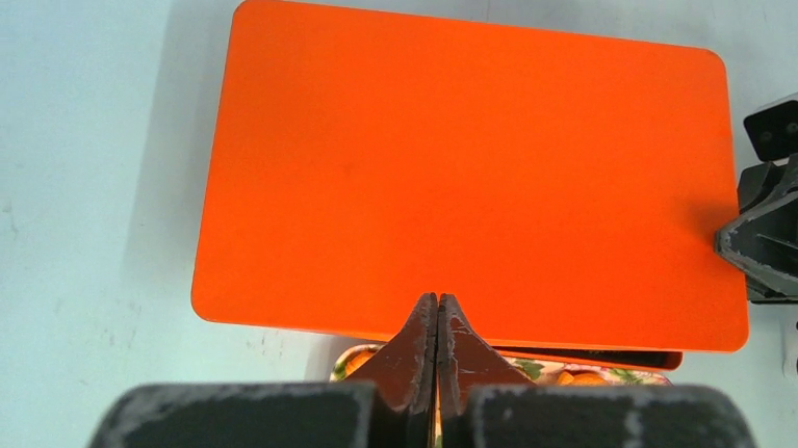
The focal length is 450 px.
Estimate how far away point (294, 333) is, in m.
0.313
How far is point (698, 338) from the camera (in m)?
0.249
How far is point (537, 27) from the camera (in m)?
0.404
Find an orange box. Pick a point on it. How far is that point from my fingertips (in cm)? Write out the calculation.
Where the fingertips would meet: pixel (438, 304), depth ≈ 14.9 cm
Orange box: pixel (482, 161), depth ≈ 25.1 cm
Forward = object depth - fingertip depth = 25.1 - 14.9 = 10.2 cm
Right of the fingertips ≈ 2.3 cm
Down from the fingertips ≈ -6.8 cm
Distance = √(forward² + right² + down²) = √(10.2² + 2.3² + (-6.8)²) = 12.5 cm
